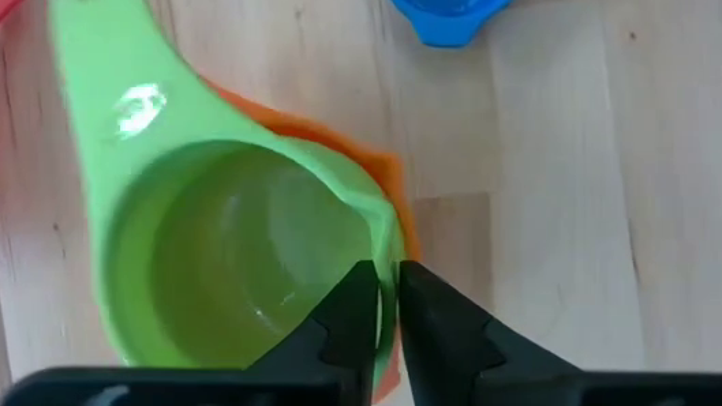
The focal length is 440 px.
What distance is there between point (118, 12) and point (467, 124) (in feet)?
0.409

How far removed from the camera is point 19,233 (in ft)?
0.614

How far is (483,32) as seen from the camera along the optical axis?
0.575ft

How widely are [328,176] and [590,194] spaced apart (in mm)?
124

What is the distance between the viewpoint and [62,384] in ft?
0.112

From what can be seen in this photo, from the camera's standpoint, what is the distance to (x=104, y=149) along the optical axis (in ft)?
0.359

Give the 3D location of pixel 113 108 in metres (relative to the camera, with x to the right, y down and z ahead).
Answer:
(-0.062, -0.024, 0.110)

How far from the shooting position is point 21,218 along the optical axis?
0.187 metres

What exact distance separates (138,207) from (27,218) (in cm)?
11.3

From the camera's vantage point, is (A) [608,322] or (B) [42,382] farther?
(A) [608,322]

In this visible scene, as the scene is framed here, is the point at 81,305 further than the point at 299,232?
Yes

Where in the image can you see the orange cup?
(384, 176)

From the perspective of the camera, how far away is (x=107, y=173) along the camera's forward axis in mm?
109

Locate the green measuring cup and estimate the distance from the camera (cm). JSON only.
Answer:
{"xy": [228, 270], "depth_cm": 13.8}

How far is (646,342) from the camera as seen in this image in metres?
0.176

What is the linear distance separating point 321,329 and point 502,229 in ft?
0.411

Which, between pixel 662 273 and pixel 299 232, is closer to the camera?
pixel 299 232

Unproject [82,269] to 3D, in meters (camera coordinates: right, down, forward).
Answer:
(-0.120, 0.028, 0.186)

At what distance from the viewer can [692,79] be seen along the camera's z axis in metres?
0.171
